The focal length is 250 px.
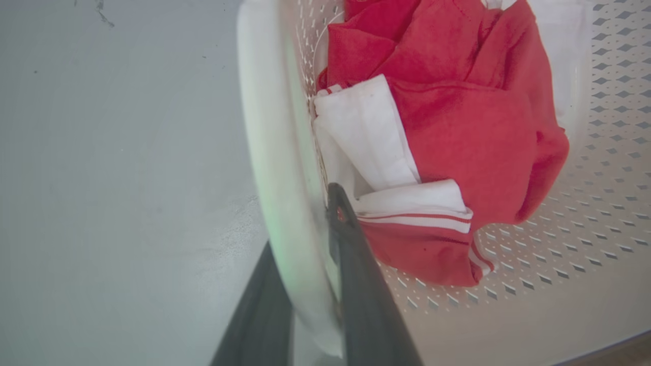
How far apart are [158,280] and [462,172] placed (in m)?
0.32

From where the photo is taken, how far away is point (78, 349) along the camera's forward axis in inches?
11.44

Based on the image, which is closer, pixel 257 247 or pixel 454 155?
pixel 454 155

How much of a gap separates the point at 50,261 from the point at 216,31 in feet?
1.07

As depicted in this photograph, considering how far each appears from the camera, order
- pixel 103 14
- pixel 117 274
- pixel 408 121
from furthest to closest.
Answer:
pixel 117 274 > pixel 103 14 > pixel 408 121

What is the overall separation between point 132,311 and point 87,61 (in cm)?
27.7

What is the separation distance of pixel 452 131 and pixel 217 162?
20.9cm

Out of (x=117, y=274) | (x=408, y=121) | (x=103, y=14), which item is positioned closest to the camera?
(x=408, y=121)

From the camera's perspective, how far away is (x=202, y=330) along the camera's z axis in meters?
0.29

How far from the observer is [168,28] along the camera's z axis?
0.23 metres

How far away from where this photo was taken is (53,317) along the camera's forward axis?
28.0 cm

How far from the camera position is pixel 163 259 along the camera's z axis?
0.27 meters

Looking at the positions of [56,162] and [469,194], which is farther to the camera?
[56,162]

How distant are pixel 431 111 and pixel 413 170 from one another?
0.04m

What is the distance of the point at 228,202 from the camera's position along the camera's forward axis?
9.93 inches

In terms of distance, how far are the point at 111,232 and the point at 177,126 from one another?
0.14 meters

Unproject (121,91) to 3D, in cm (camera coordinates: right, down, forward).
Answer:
(-19.7, -8.2, 23.5)

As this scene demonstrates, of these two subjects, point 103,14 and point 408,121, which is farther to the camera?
point 103,14

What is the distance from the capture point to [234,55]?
22.6 cm

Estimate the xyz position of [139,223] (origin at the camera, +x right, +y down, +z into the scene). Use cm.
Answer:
(-19.4, 5.1, 25.7)

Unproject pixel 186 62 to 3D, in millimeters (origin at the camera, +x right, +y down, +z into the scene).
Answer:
(-129, -107, 230)

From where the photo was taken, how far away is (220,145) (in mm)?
244

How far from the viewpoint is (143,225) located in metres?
0.26
